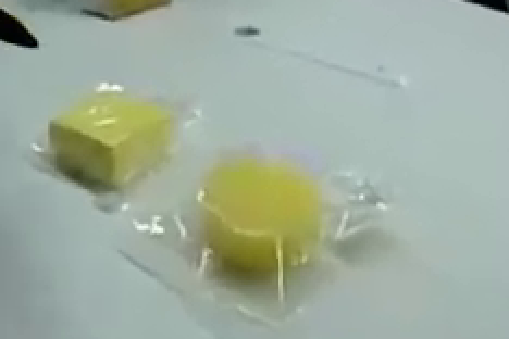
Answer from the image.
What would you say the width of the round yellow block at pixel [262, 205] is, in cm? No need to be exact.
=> around 7 cm
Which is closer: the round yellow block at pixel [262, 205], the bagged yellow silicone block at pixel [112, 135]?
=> the round yellow block
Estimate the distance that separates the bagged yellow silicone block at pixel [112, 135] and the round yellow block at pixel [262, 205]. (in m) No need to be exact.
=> around 0.14 m
